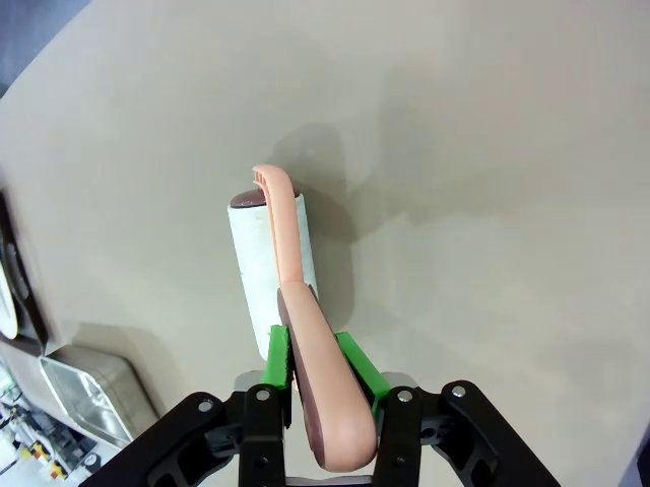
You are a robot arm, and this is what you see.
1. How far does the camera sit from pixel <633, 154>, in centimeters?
15.0
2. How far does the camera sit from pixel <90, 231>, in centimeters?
31.8
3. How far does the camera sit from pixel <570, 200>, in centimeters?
17.3
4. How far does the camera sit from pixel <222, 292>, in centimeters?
27.9
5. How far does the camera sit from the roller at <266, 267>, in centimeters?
19.4
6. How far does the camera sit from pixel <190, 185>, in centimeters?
25.5
